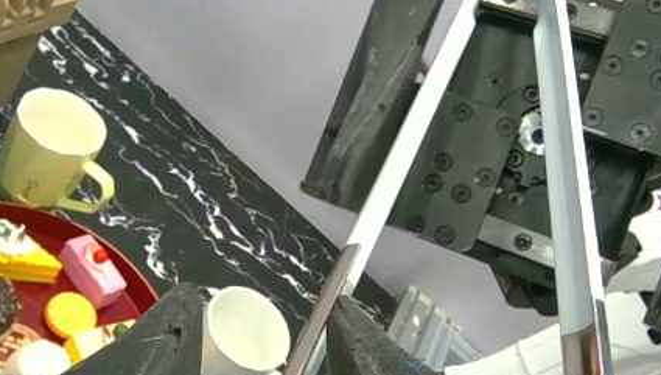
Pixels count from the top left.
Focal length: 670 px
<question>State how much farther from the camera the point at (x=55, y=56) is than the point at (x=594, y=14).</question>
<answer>587 millimetres.</answer>
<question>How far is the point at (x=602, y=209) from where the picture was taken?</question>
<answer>235 millimetres.</answer>
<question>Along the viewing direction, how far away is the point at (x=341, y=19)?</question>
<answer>815 millimetres.</answer>
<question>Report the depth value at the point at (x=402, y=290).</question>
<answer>959 millimetres.</answer>
